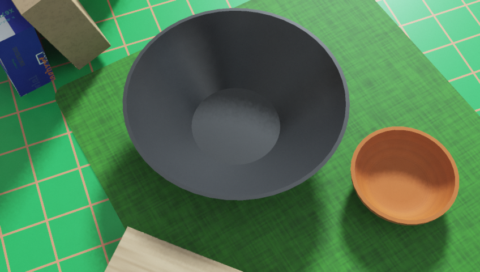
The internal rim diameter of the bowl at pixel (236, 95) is 16.3 cm.
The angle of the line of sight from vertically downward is 29 deg.
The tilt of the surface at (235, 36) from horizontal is 44 deg.
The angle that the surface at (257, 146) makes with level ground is 0 deg.
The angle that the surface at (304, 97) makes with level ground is 42 deg.
